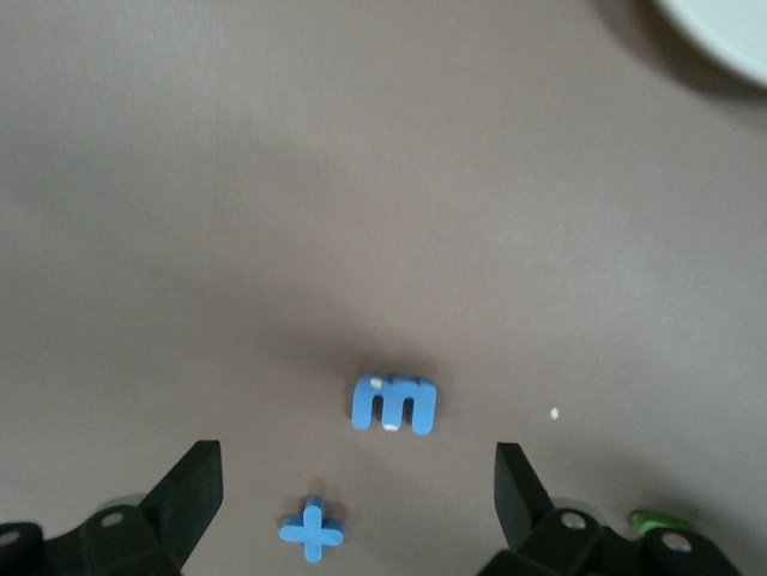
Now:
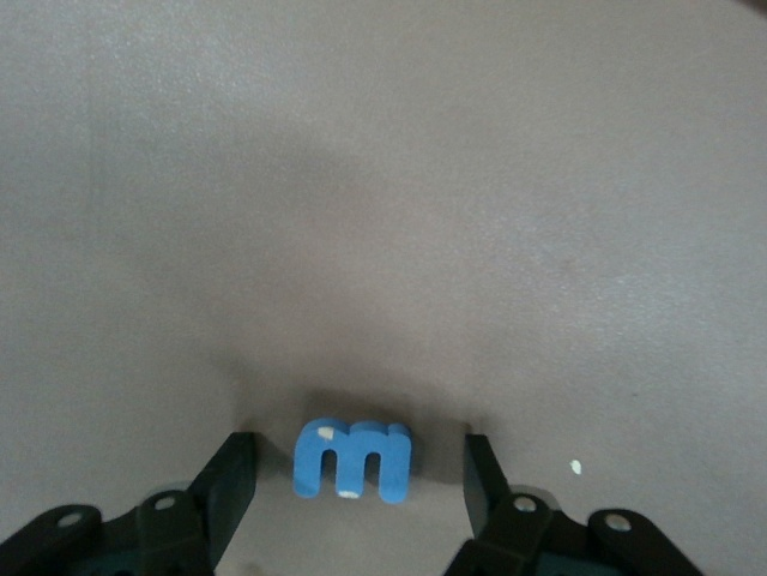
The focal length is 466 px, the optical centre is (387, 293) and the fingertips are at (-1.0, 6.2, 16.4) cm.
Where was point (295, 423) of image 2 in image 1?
[352, 375]
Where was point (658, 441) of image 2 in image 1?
[614, 395]
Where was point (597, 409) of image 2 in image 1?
[571, 371]
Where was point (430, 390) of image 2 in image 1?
[450, 354]
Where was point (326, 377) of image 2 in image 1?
[374, 343]
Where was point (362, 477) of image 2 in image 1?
[401, 415]
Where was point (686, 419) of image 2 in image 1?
[636, 379]
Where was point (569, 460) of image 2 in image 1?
[550, 408]
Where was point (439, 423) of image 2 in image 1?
[456, 377]
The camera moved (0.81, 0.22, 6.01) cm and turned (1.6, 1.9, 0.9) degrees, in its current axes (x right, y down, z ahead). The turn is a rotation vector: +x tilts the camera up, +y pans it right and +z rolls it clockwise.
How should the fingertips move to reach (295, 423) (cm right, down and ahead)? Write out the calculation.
In image 1: (352, 375)
Lens distortion: small
Without the rotation = (352, 375) rotated by (-1.6, -1.9, -0.9) degrees = (338, 389)
Disparity in x = 338 - 295 = 43 px
Pixels from centre = 338 - 387 = -49 px
Depth = (focal length * move right - pixels from centre * move ahead) / disparity = (466 * 0.81 - (-49) * 6.01) / 43 = (377.46 - (-294.49)) / 43 = 671.95 / 43 = 15.6 cm
Right of the camera = (x - centre x) * depth / focal length = (295 - 387) * 15.6 / 466 = -3.1 cm
Down from the camera = (y - centre y) * depth / focal length = (423 - 293) * 15.6 / 466 = 4.4 cm
From the fingertips = (right, down, depth) - fingertips = (-3.1, 4.4, 15.6) - (-1.0, 6.2, 16.4) = (-2.1, -1.8, -0.8) cm
Between the fingers? no
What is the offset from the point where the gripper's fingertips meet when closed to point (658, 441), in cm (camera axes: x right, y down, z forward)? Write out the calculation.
In image 1: (614, 395)
Lens distortion: small
Without the rotation = (614, 395) rotated by (-1.6, -1.9, -0.9) degrees = (598, 404)
Disparity in x = 598 - 658 = -60 px
Pixels from centre = 598 - 387 = 211 px
Depth = (focal length * move right - pixels from centre * move ahead) / disparity = (466 * 0.81 - 211 * 6.01) / (-60) = (377.46 - 1268.11) / (-60) = -890.65 / (-60) = 14.8 cm
Right of the camera ≈ 8.7 cm
Down from the camera ≈ 4.8 cm
From the fingertips = (right, down, depth) - fingertips = (8.7, 4.8, 14.8) - (-1.0, 6.2, 16.4) = (9.7, -1.4, -1.6) cm
Between the fingers? no
